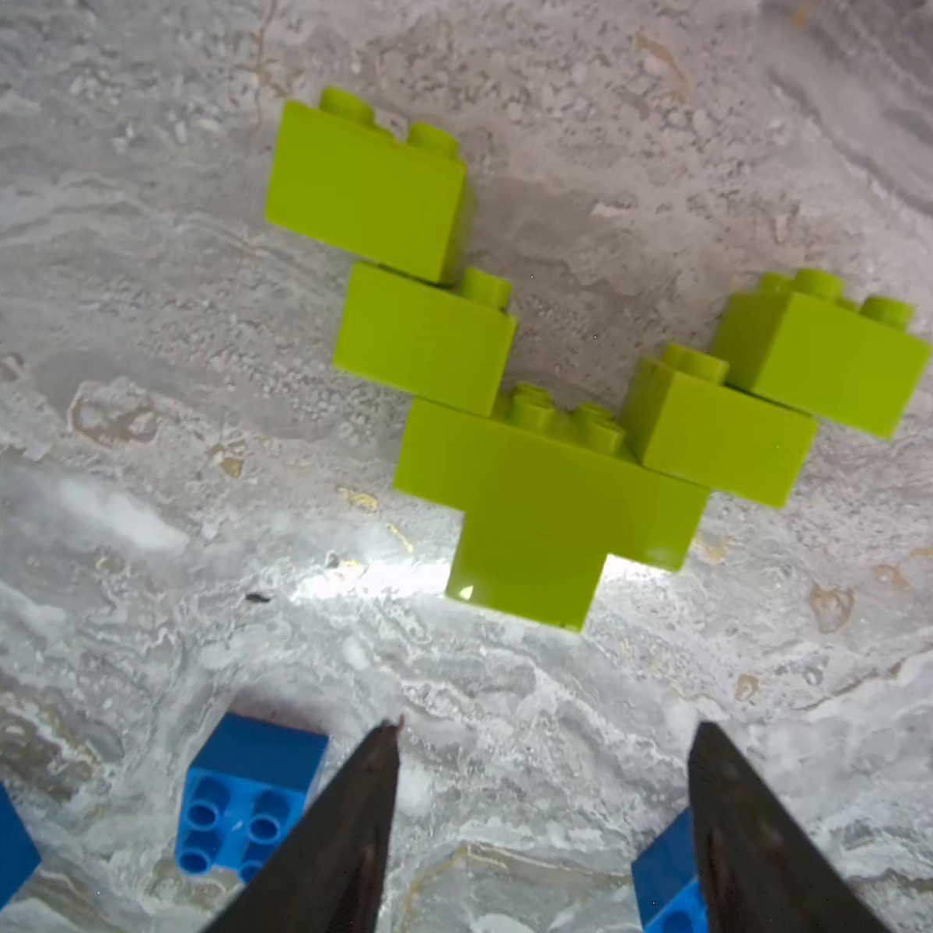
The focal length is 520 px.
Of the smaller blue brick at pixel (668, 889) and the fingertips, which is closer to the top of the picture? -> The fingertips
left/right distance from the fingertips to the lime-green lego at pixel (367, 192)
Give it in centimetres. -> Left 3.1 cm
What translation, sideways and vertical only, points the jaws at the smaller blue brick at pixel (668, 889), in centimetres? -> Right 4.0 cm / down 9.7 cm
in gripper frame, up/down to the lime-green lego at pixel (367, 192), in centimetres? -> Up 8.5 cm
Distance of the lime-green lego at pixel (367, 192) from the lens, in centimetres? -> Roughly 9.3 cm
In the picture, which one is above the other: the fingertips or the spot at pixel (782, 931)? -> The fingertips
